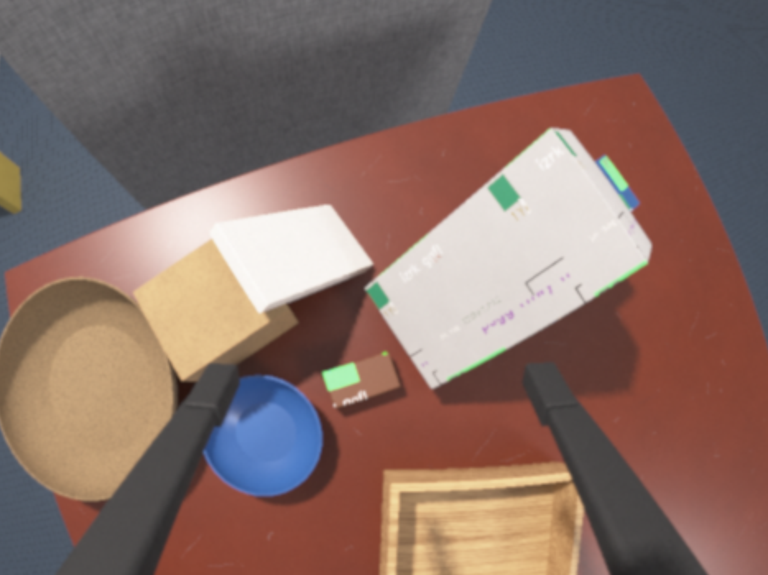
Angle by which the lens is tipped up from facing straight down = 13°
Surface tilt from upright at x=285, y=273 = 44°
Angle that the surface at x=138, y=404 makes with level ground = 0°
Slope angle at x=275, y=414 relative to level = 1°
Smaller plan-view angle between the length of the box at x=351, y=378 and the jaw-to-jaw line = 19°
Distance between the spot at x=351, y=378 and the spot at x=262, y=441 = 0.09 m
